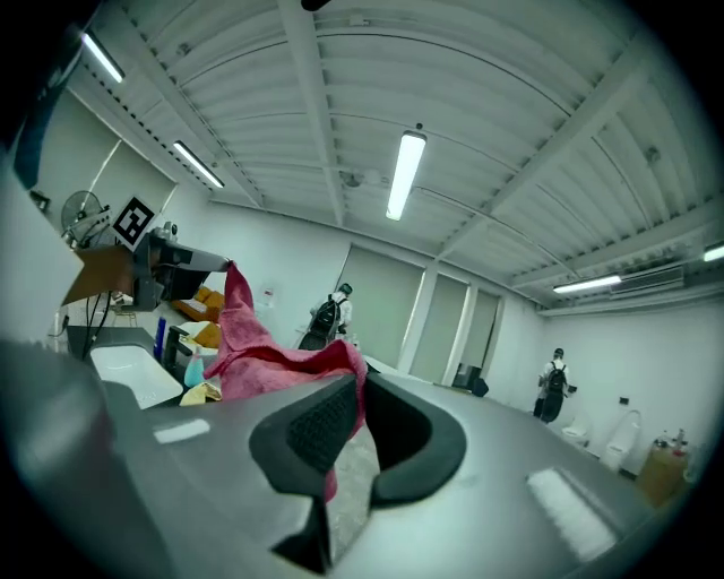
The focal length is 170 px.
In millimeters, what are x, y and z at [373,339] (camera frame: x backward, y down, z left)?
(-3164, 979, -229)

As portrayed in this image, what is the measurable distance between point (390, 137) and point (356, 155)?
0.482m

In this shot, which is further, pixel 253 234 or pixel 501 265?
pixel 253 234

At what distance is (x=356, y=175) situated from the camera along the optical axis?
5.185 ft

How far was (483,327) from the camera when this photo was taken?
127.70 inches

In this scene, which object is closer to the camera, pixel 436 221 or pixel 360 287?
pixel 436 221

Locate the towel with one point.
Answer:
(255, 351)

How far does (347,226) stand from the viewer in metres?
3.121

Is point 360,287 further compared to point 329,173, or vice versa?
point 360,287

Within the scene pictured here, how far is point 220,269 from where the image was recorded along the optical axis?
218mm

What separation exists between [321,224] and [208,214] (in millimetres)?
3278

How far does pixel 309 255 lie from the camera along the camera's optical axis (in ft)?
10.682

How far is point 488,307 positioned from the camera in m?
3.305

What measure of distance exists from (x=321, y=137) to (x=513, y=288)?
13.834 ft

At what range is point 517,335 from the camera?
2.970 m

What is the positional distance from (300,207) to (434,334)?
146.55 inches

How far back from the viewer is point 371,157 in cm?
164.3

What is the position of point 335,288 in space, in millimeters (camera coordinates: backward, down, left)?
(-3217, 14, 500)
